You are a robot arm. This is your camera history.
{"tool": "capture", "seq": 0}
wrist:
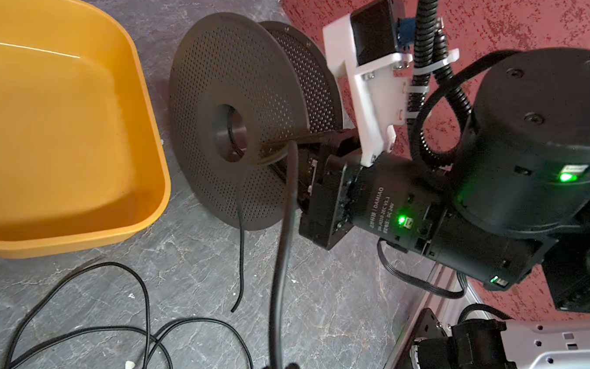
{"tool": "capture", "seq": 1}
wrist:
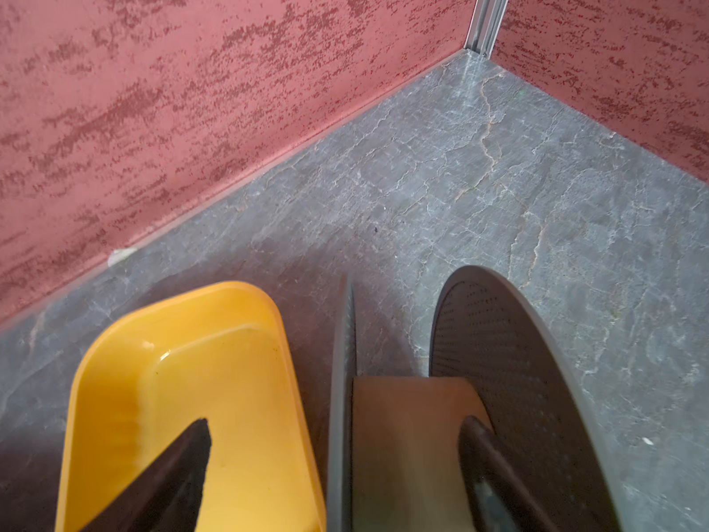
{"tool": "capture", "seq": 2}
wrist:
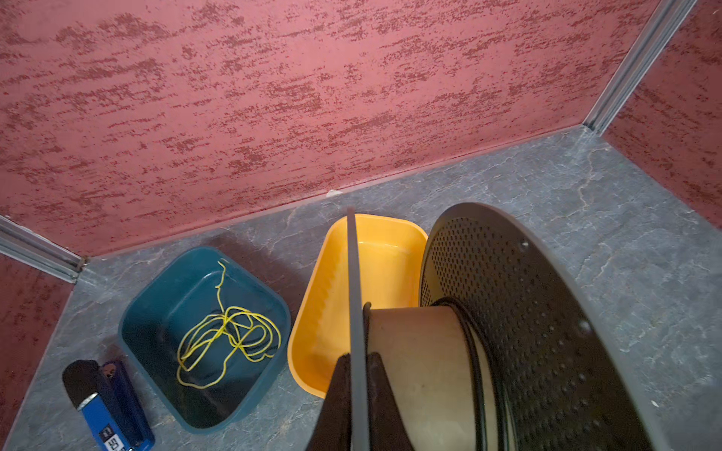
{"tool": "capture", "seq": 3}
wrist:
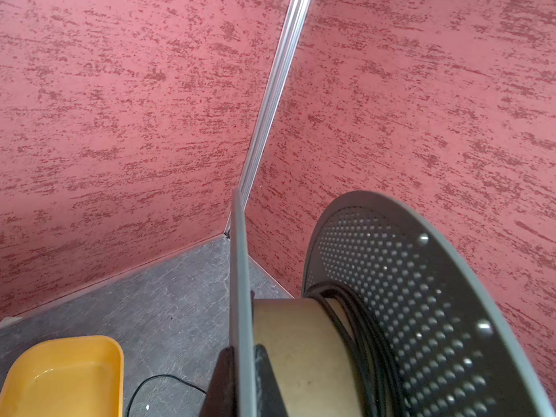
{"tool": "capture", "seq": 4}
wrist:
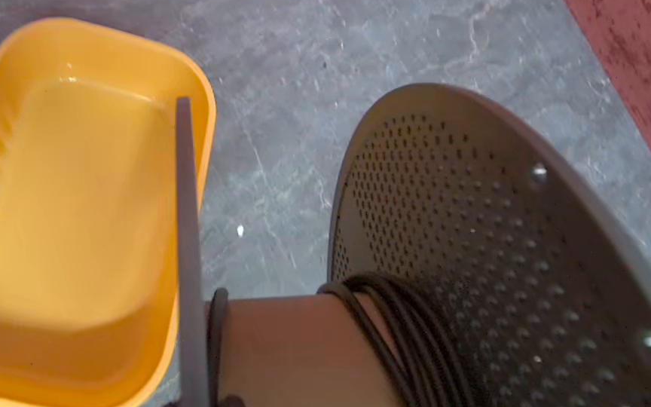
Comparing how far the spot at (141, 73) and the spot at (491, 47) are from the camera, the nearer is the spot at (141, 73).
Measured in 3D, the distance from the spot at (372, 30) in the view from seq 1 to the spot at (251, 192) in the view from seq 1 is 24.7 centimetres.
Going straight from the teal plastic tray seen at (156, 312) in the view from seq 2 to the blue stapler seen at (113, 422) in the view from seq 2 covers 13.5 centimetres.
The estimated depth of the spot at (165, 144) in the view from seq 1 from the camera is 31.0 centimetres.
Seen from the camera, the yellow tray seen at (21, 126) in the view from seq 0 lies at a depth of 28.2 centimetres.
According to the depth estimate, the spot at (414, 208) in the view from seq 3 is 64.3 centimetres from the camera.
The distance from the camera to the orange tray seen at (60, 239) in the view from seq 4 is 35.3 centimetres.
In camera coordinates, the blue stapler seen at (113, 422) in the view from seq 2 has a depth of 31.5 centimetres.
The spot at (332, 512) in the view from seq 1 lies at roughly 7.0 centimetres from the camera.
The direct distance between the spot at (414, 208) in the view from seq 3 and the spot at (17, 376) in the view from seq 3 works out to 79.2 centimetres.
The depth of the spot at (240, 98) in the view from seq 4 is 44.8 centimetres.
